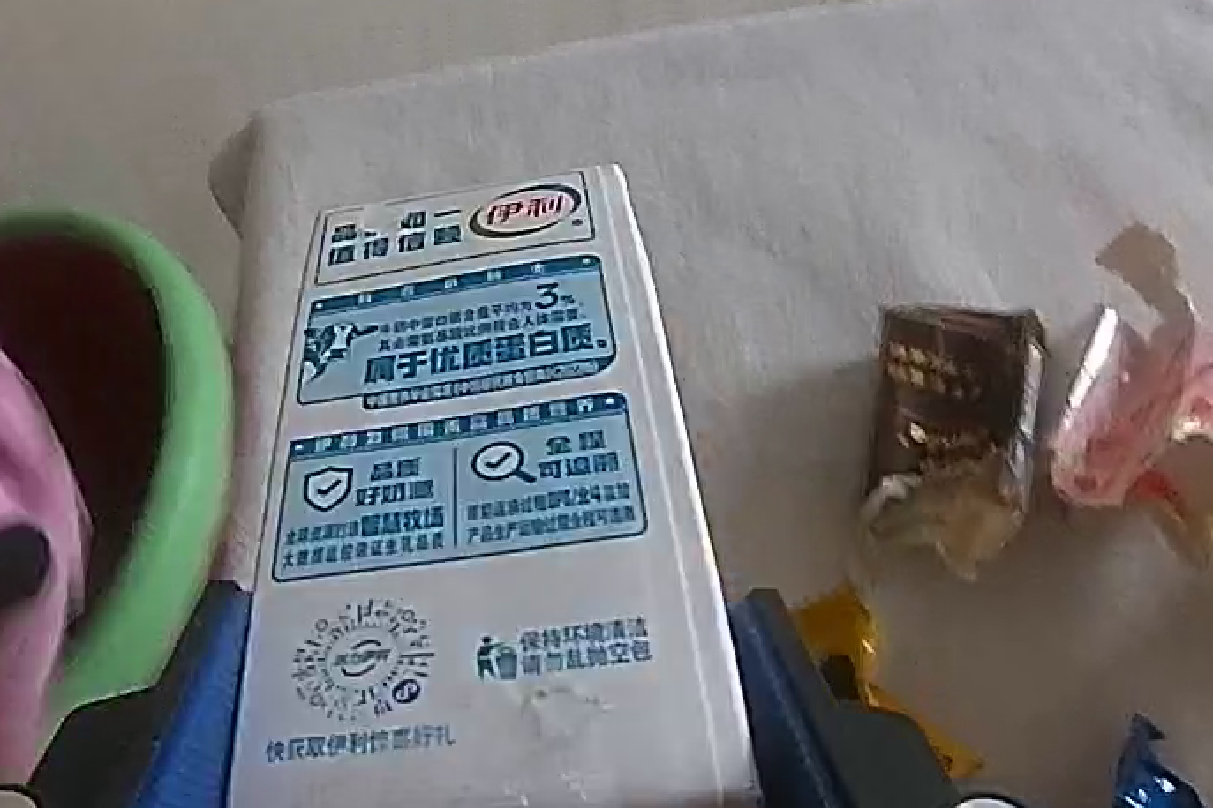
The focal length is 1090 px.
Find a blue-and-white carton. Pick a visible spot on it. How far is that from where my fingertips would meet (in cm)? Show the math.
Where the fingertips would meet: pixel (496, 648), depth: about 12.9 cm
Blue-and-white carton: pixel (491, 740), depth: about 9.5 cm
Ahead = object depth - fingertip depth = 9.5 - 12.9 = -3.4 cm
Right of the fingertips: about -0.1 cm
Down from the fingertips: about -0.1 cm
Straight-line distance = sqrt(ahead^2 + right^2 + down^2) = sqrt((-3.4)^2 + (-0.1)^2 + (-0.1)^2) = 3.4 cm
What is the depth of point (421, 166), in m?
0.41
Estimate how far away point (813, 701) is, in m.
0.09
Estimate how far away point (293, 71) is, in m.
0.70
